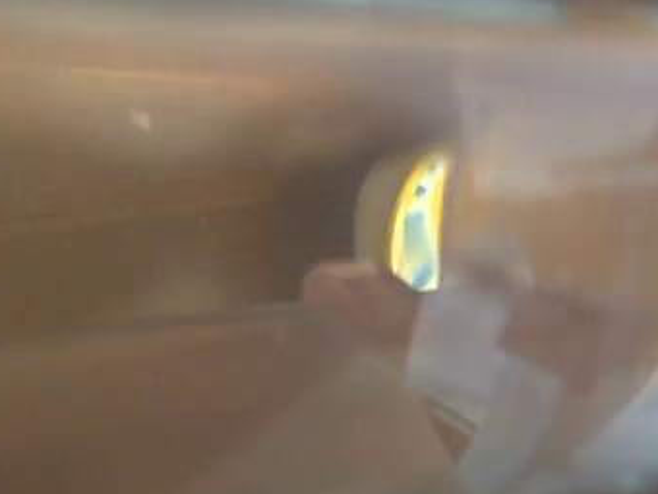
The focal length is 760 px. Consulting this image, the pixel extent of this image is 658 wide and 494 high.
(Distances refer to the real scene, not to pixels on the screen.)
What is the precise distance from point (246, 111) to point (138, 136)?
0.079 feet

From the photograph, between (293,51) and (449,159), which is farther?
(449,159)

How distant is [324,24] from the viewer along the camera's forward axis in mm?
176

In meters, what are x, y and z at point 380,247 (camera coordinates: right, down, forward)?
(0.014, 0.000, 0.203)

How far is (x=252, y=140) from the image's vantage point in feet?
0.588

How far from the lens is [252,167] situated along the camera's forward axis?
182 millimetres

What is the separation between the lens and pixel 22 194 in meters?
0.163

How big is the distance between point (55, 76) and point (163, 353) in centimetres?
6.8

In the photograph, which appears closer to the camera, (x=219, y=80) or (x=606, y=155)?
(x=219, y=80)

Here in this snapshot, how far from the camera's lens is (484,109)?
7.97 inches

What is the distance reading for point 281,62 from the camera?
0.175 meters

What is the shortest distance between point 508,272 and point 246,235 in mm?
85

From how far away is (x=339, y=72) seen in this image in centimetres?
18.2

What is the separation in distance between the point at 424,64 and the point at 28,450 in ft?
0.420

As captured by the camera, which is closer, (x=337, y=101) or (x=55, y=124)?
(x=55, y=124)

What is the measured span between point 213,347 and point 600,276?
0.442 ft

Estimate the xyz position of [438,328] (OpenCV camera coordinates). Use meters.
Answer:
(0.032, 0.024, 0.222)

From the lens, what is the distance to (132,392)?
0.616 feet

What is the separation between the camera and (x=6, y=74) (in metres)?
0.154

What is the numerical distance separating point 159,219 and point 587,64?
5.05 inches

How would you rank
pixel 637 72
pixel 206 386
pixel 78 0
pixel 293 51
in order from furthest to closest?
pixel 637 72, pixel 206 386, pixel 293 51, pixel 78 0

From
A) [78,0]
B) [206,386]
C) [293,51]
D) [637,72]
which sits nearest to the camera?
[78,0]

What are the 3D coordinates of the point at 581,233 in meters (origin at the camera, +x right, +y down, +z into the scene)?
(0.082, -0.004, 0.238)
